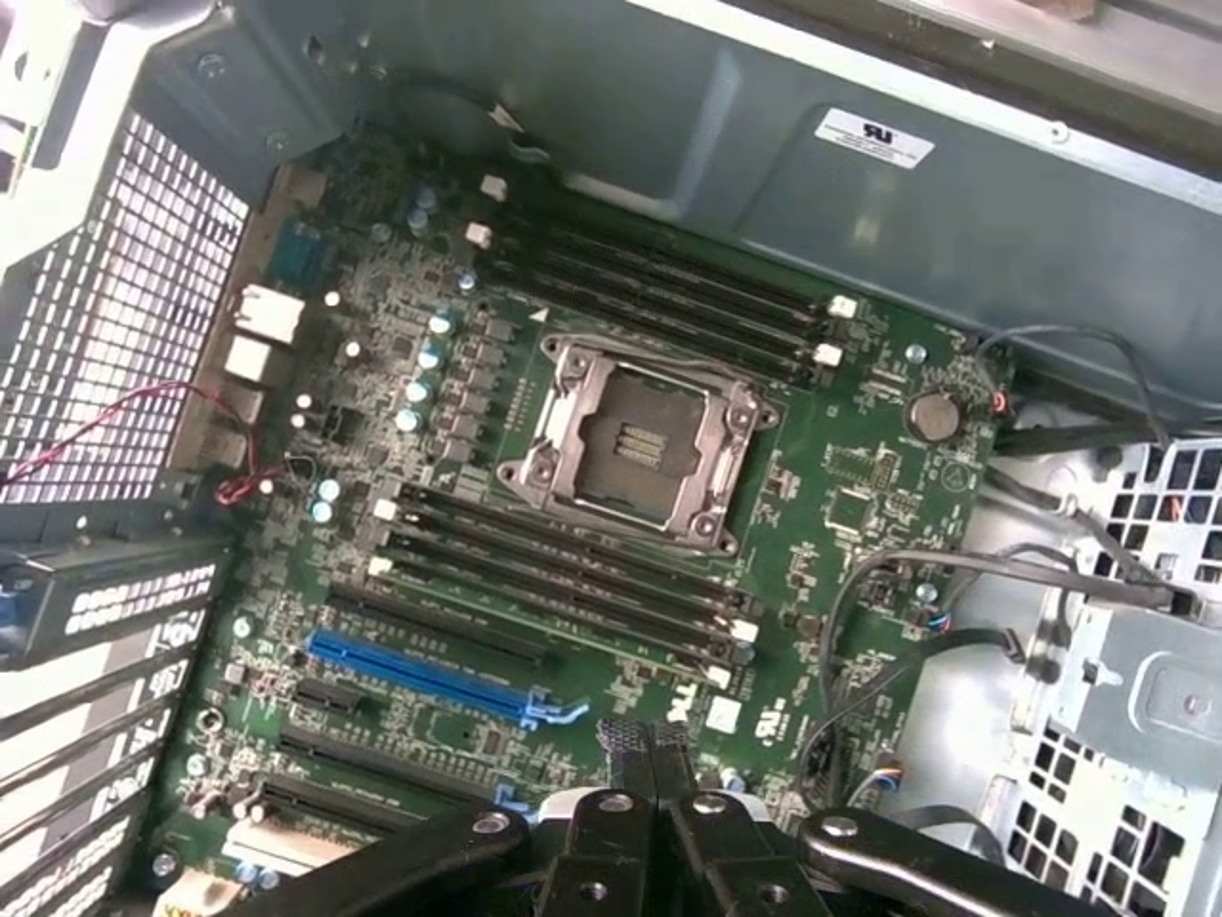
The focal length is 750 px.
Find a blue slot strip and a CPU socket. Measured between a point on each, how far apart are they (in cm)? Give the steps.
Blue slot strip: pixel (333, 648), depth ≈ 29.9 cm
CPU socket: pixel (642, 434), depth ≈ 31.3 cm
Gap across the image ≈ 15.1 cm
Depth gap = 31.3 - 29.9 = 1.4 cm
Total distance = sqrt(gap across the image^2 + depth gap^2) = sqrt(15.1^2 + 1.4^2) = 15.2 cm
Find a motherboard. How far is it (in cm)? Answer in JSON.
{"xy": [600, 447], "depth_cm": 31.1}
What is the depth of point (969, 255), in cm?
25.8
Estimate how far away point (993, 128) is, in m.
0.171
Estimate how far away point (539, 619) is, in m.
0.305
